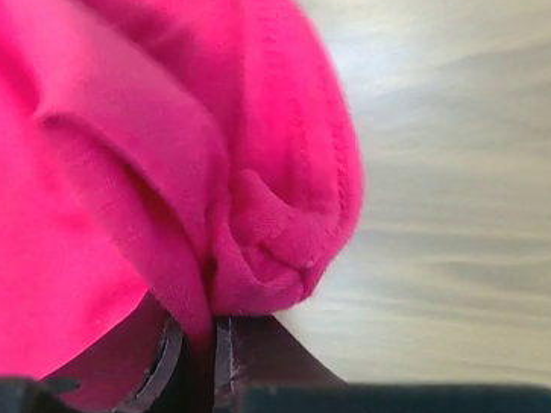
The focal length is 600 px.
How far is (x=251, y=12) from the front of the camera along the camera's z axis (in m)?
0.169

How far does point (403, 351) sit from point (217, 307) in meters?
0.134

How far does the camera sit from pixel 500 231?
0.708 feet

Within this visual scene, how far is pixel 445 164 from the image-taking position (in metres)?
0.208

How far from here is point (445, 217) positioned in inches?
8.38

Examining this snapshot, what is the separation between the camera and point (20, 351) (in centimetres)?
20.4

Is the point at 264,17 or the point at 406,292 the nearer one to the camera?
the point at 264,17

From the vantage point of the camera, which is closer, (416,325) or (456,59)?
(456,59)

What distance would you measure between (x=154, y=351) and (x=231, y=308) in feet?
0.072

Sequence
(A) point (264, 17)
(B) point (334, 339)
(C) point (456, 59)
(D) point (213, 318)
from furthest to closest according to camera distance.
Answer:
(B) point (334, 339)
(C) point (456, 59)
(A) point (264, 17)
(D) point (213, 318)

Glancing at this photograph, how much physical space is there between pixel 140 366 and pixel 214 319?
0.079ft

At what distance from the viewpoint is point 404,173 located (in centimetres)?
20.8

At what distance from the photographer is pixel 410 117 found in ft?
0.666

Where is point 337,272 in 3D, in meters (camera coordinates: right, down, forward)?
(0.022, 0.023, 0.215)

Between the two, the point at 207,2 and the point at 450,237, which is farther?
the point at 450,237

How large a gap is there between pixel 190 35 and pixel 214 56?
11 mm

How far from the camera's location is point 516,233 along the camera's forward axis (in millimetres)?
216

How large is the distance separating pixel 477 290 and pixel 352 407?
7.89 inches

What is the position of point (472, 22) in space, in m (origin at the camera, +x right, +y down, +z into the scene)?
(0.064, -0.060, 0.197)

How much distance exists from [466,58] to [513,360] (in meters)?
0.112

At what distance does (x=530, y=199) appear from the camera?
21.4 centimetres

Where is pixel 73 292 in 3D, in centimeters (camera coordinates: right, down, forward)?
(-6.9, 2.9, 20.0)

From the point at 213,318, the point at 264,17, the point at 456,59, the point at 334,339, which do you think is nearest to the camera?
the point at 213,318
